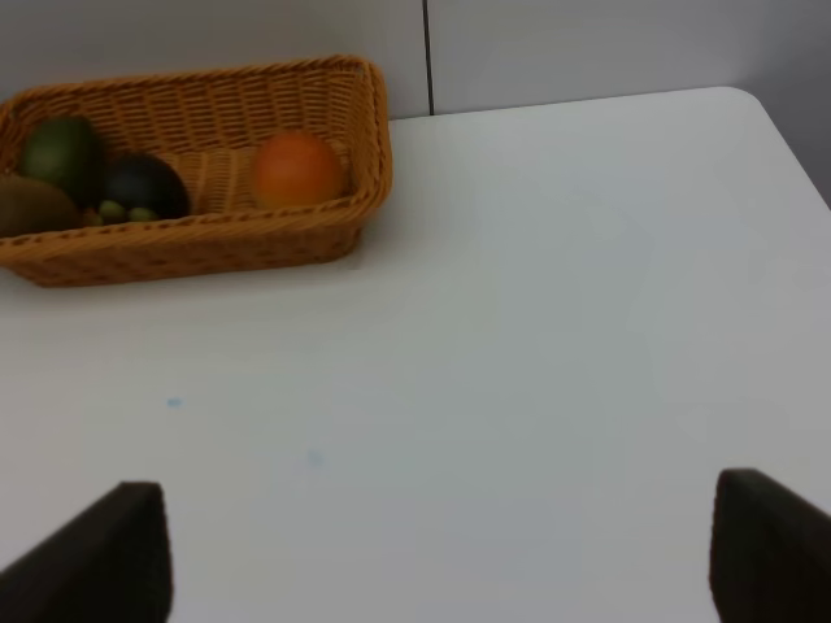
**Question:** Would moving the gripper 90 cm in its pointing direction leave it still before the orange-red fruit?
**Answer:** no

**Question:** what sideways move puts the gripper in line with the orange-red fruit, in cm?
**Answer:** 8.1 cm left

